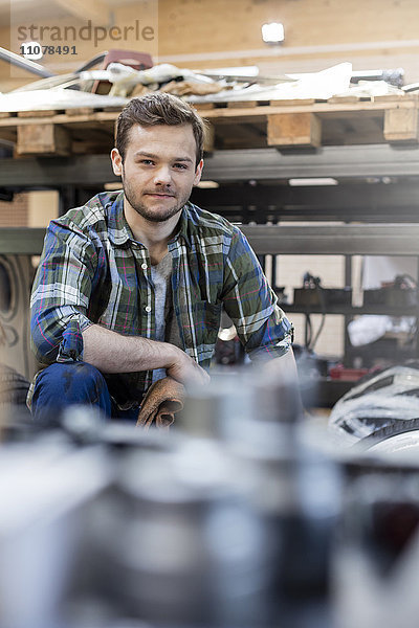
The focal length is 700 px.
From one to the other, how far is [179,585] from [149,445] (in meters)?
0.17

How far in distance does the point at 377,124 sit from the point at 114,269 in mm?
1386

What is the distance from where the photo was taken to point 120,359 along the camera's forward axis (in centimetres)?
204

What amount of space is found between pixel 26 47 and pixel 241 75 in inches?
87.5

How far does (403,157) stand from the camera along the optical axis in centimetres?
261

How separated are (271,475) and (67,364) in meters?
1.56

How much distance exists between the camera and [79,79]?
292cm

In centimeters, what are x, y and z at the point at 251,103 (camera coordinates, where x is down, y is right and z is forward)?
(-79, 16, 263)

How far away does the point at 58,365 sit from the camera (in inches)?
78.4

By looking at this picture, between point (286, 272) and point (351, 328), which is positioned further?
point (286, 272)

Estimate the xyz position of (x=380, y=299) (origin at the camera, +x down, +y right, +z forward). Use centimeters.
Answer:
(-9, 105, 430)

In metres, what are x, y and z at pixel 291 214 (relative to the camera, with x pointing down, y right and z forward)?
(-0.65, 0.54, 4.58)

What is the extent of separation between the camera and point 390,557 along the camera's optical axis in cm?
51

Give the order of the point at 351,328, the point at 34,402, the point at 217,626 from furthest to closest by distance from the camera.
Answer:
the point at 351,328, the point at 34,402, the point at 217,626

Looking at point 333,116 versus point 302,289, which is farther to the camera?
point 302,289

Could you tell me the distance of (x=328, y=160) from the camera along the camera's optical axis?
8.81 ft

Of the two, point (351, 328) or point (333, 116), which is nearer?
point (333, 116)

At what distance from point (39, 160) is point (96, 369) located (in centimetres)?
126

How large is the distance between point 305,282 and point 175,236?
2.55 m

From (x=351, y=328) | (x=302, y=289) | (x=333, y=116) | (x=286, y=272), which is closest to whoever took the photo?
(x=333, y=116)

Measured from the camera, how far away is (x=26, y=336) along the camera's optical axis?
3.38m

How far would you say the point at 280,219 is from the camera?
4.95 metres

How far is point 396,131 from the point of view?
2.52 metres
